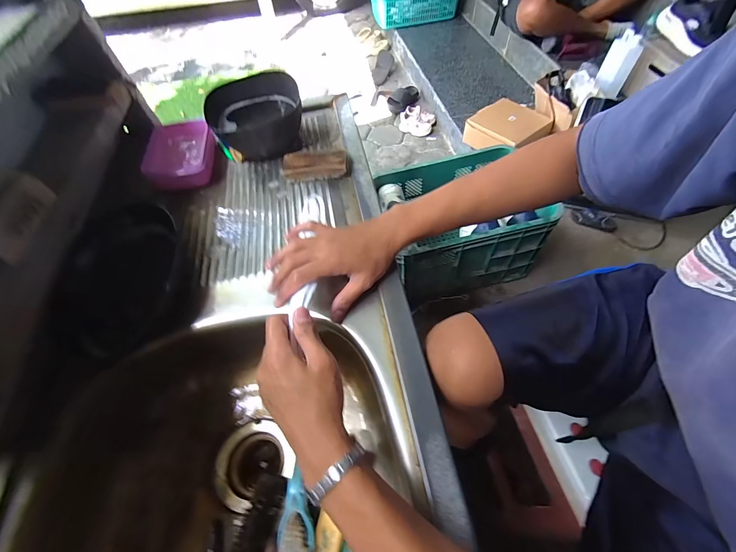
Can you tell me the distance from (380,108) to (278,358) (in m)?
2.02

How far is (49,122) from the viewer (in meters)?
0.44

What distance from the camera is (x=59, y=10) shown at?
0.43m

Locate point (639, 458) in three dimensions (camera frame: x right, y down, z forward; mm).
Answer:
(308, 207, 361)

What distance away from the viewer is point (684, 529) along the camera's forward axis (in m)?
0.32

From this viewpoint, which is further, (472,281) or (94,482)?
(472,281)

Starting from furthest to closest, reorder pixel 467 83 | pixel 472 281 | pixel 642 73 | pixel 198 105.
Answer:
pixel 198 105 > pixel 467 83 > pixel 642 73 > pixel 472 281

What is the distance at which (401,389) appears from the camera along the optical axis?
344mm

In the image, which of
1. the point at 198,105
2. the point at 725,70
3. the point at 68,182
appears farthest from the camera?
the point at 198,105

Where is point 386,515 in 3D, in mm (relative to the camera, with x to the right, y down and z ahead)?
(14, 178, 236)

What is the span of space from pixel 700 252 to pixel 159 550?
64.0 cm

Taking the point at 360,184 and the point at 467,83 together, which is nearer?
the point at 360,184

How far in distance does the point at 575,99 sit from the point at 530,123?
0.676 ft

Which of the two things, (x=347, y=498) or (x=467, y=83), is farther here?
(x=467, y=83)

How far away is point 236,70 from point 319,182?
2467 millimetres

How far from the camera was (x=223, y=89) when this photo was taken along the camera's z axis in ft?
1.94

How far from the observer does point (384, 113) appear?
197.4 centimetres

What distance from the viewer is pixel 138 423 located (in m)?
0.41

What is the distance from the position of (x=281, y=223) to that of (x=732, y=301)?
1.630 feet

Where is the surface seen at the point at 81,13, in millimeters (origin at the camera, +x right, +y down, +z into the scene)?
(-424, -388, 469)

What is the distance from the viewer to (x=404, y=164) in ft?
5.37

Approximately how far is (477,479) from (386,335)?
2.217 feet

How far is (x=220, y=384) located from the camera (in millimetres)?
469
